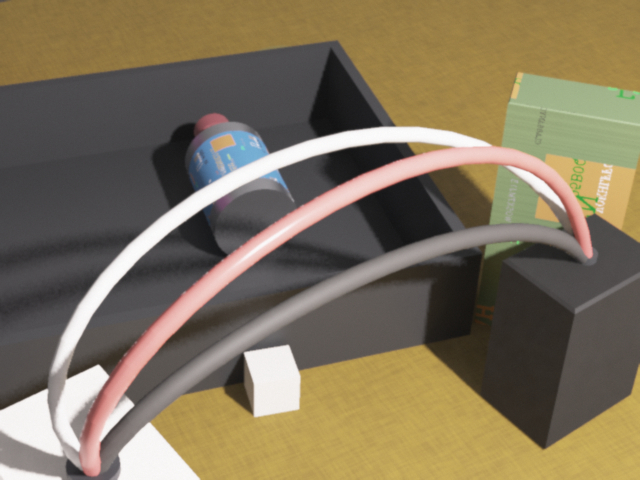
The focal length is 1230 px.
What's the distance to the surface at (181, 70) from the camera position? (in mm) Write numbers in words. Answer: One thousand eleven millimetres
Does the surface at (519, 380) fall at a range of less than 400 millimetres from the camera? Answer: No
Is the surface at (260, 277) more than 2000 millimetres from where the picture was taken? Answer: No
How far from the bottle located at (248, 200) is the cube located at (271, 380)? (in mm) Write numbers in words. Answer: One hundred fifty-eight millimetres
I'd like to know which is nearer the camera: the surface at (73, 344) or the cube located at (271, 380). Answer: The surface at (73, 344)
Checking: how far is the bottle located at (248, 200) from my camera right now? (in mm) Write numbers in words. Answer: Eight hundred ninety-six millimetres
Report the depth value at the surface at (156, 134). (in mm) Write numbers in words. Answer: One thousand forty-one millimetres
Kindly provide the distance between the surface at (159, 358) and the surface at (156, 134). (in mm) Write numbers in words. Answer: Two hundred ninety-eight millimetres
